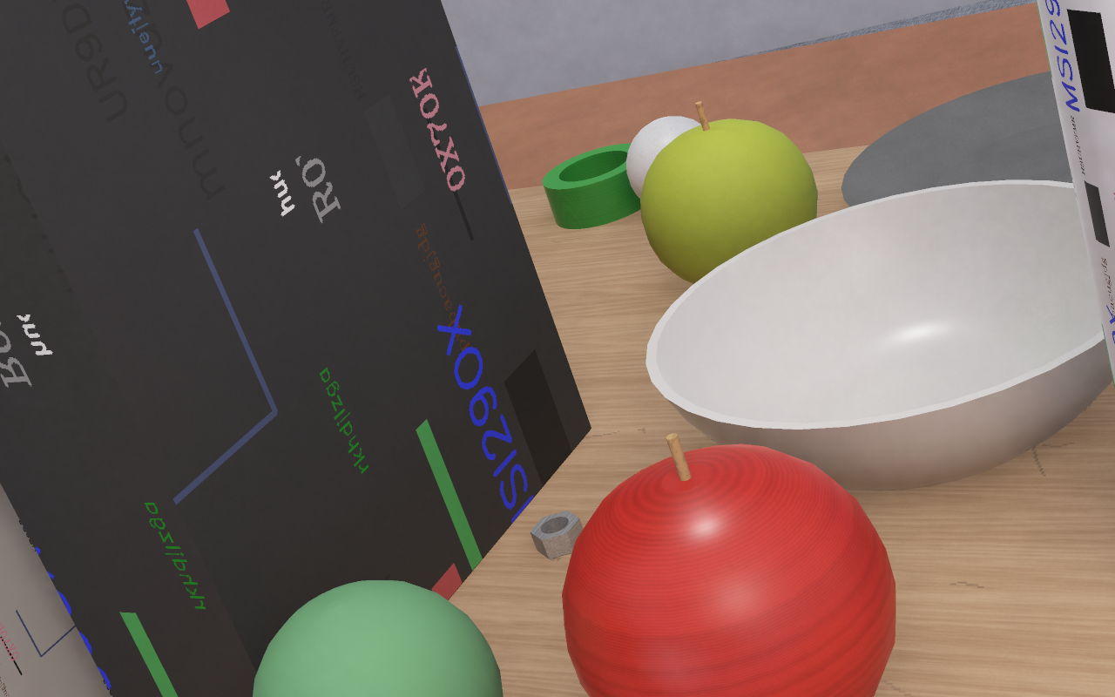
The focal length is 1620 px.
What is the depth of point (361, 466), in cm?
42.5
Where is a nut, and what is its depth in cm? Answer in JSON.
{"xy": [557, 534], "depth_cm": 45.4}
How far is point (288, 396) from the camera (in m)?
0.403
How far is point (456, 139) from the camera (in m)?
0.467
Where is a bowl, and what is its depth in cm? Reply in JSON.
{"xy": [895, 335], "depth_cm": 49.4}
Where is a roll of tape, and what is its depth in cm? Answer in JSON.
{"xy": [593, 194], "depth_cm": 68.7}
